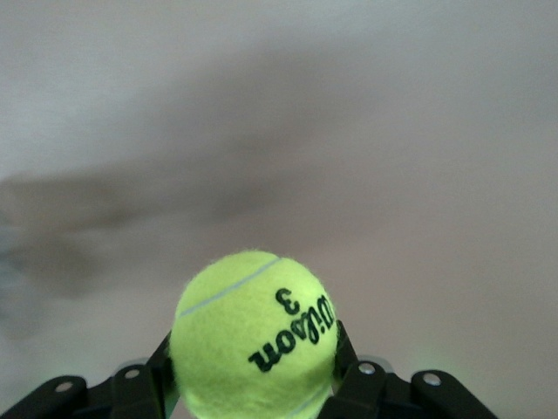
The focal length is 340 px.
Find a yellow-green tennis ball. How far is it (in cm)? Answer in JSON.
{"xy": [253, 340], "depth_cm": 11.8}
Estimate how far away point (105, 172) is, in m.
0.437
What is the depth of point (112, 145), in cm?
41.8
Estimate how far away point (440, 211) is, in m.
0.417
